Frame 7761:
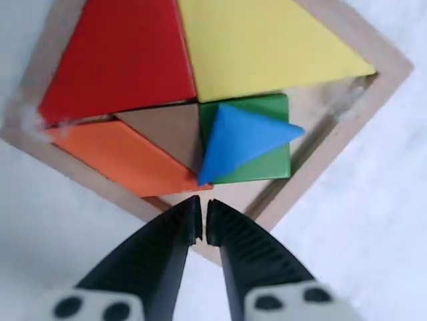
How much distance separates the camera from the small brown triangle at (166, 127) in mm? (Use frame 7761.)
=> 126 millimetres.
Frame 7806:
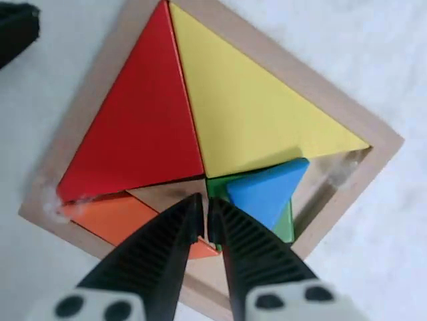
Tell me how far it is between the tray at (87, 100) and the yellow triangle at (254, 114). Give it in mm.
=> 71 millimetres.
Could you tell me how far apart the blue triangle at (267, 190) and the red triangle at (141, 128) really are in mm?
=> 59 millimetres.
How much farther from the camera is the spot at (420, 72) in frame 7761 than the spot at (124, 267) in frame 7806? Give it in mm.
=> 40 millimetres.
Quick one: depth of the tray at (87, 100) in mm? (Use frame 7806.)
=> 129 millimetres.
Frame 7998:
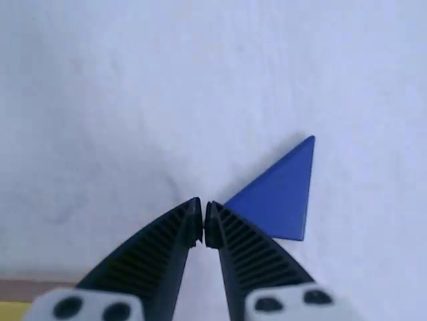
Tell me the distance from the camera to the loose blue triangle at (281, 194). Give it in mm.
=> 155 millimetres.
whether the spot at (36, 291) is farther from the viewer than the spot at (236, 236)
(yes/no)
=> Yes.
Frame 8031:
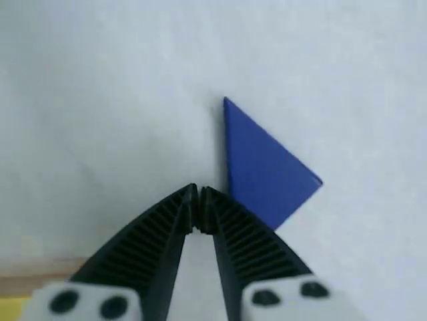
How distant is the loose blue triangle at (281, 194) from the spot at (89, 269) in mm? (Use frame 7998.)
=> 110 millimetres.
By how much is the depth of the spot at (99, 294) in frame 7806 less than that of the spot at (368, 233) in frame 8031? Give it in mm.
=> 59 millimetres.
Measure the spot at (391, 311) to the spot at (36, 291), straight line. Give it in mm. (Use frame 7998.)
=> 189 millimetres.
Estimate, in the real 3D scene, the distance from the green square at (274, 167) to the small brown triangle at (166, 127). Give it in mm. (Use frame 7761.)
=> 49 millimetres.
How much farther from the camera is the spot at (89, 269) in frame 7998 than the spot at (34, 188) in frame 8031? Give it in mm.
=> 29 millimetres.
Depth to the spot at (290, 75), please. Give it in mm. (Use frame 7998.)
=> 158 millimetres.
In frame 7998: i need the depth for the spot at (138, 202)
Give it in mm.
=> 161 millimetres.
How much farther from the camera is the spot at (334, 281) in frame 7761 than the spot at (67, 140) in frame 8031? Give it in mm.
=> 40 millimetres.
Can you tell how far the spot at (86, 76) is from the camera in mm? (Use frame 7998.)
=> 157 millimetres.
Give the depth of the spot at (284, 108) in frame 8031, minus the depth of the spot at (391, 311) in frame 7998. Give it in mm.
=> -36 millimetres.
